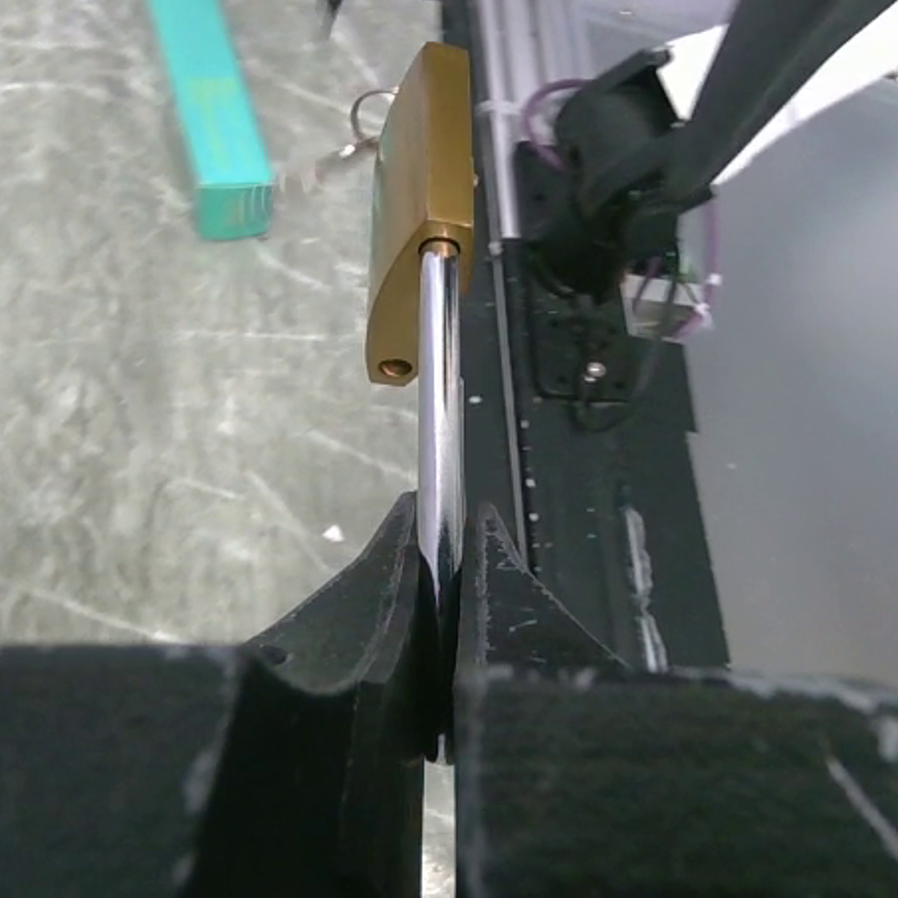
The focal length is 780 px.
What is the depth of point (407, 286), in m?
0.14
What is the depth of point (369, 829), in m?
0.06
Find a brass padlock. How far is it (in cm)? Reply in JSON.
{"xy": [421, 205], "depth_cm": 13.1}
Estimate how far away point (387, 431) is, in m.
0.44
